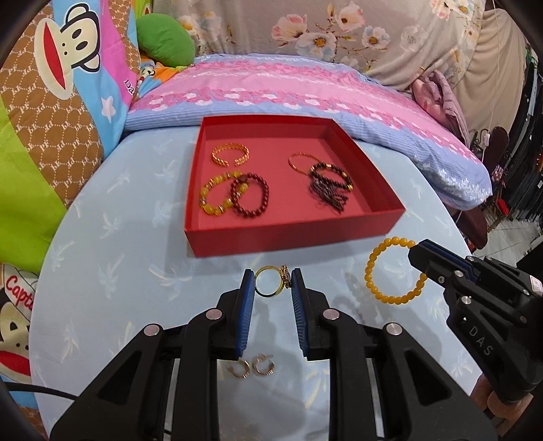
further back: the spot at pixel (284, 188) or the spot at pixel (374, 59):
The spot at pixel (374, 59)
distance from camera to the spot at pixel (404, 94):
0.882 m
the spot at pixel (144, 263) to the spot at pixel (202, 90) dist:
0.459 m
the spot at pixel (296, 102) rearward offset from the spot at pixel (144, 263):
0.242 m
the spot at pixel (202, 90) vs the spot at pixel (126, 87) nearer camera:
The spot at pixel (126, 87)
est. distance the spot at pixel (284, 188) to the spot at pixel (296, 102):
0.282 m
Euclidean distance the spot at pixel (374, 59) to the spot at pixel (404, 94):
0.268 m
